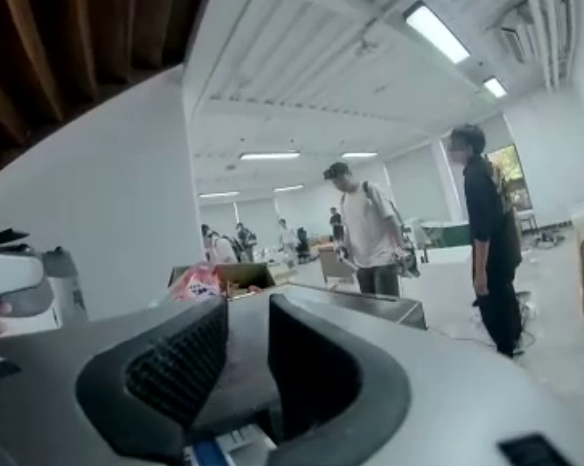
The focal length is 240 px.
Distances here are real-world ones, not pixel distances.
The vector from the spot at pixel 184,176 to the spot at pixel 102,26 has a length of 1.2 m.
Relative to the camera, the spot at pixel 249,115 sits at a depth of 2.8 m.
Of the spot at pixel 286,120 and the spot at pixel 310,224, the one nearer the lens is the spot at pixel 286,120.
